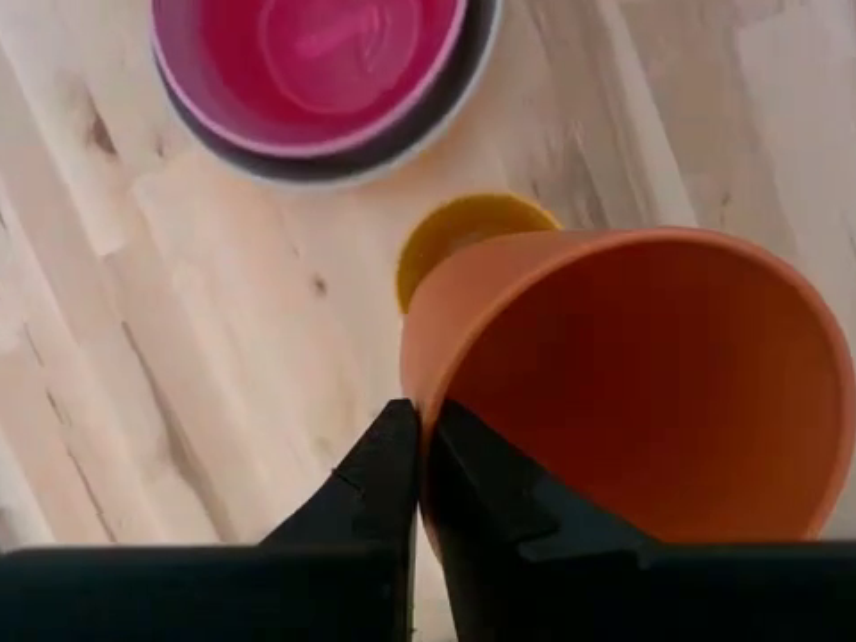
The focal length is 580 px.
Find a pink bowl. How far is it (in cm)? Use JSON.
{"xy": [296, 74], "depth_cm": 32.0}
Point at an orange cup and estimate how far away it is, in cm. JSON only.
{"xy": [637, 346], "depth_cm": 14.7}
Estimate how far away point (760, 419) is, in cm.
11.8
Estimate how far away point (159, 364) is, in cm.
39.4
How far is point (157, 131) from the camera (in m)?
0.368
